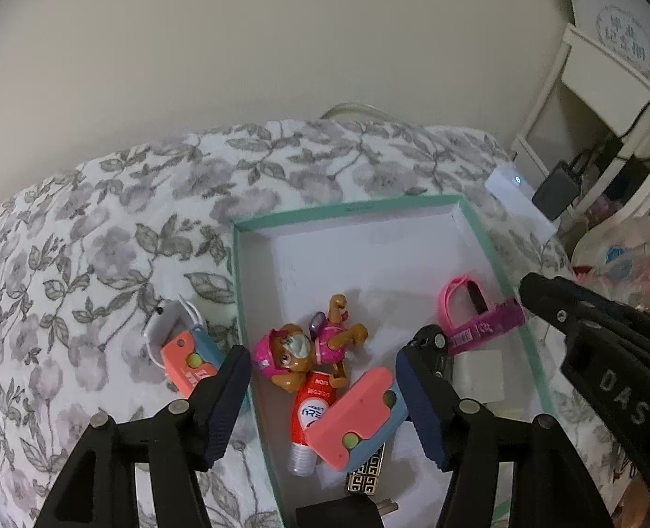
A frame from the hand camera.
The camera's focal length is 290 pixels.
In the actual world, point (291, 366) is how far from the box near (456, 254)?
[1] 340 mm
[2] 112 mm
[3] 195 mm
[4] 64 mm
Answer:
3
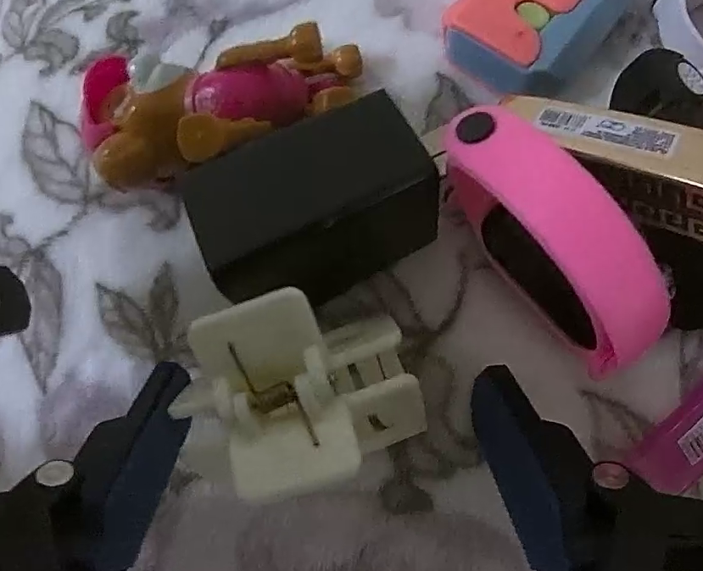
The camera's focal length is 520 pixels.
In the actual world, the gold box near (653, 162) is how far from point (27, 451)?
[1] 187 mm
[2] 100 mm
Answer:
1
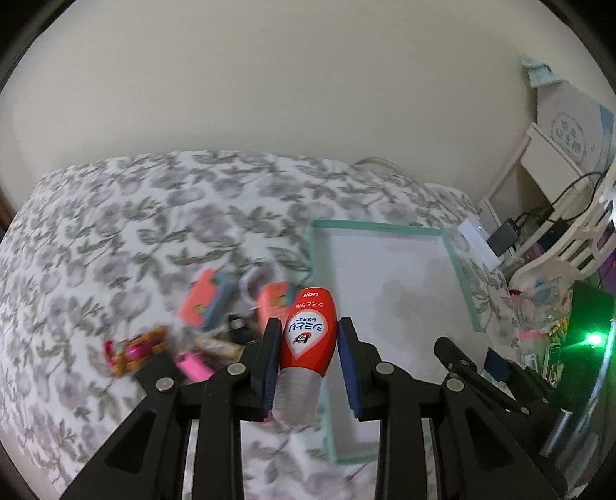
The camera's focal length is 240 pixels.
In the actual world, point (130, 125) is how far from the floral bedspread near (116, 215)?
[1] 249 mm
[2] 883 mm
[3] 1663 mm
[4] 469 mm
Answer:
1
